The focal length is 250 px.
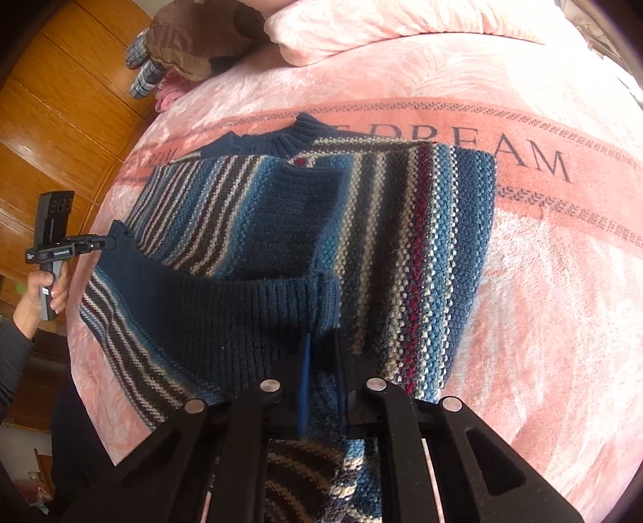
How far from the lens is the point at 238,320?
0.160 m

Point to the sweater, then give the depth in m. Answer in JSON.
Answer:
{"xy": [422, 250], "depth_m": 0.126}

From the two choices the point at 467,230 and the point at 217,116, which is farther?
the point at 217,116

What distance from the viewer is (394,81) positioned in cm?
23.4

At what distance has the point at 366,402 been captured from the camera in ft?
0.241

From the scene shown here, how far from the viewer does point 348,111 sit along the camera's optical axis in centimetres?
24.0

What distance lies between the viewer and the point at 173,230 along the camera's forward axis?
0.248m

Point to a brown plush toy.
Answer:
(193, 36)

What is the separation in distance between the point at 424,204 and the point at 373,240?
40 mm

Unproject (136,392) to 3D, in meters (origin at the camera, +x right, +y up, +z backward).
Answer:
(-0.191, -0.121, -0.179)

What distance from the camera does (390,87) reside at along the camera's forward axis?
231 millimetres

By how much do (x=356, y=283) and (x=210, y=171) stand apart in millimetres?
220

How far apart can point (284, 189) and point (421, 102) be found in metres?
0.182

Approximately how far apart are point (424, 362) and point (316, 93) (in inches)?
13.77

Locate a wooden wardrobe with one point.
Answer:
(60, 100)

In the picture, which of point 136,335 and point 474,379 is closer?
point 474,379

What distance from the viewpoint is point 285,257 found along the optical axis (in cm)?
17.6

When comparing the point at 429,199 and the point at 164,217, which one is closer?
the point at 429,199

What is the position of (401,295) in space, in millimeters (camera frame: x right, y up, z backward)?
(42, -11, -124)

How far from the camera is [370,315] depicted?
0.133m
